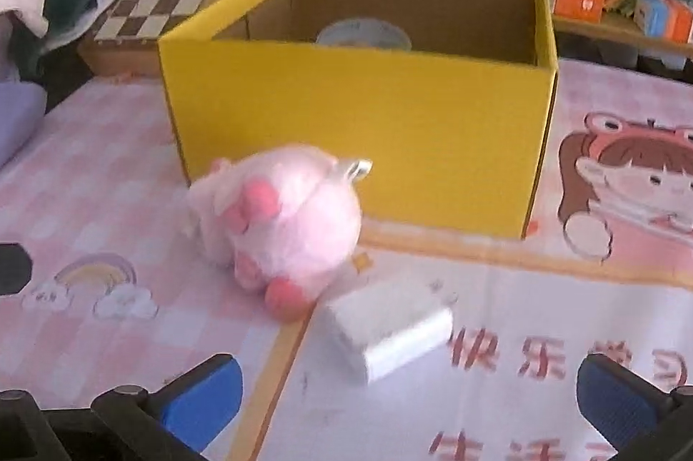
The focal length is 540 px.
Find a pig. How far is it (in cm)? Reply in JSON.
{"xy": [281, 218], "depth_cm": 25.4}
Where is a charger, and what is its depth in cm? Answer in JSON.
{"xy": [393, 324], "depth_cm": 25.3}
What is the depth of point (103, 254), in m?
0.32
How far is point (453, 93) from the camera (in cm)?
27.7
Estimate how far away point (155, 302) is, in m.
0.29
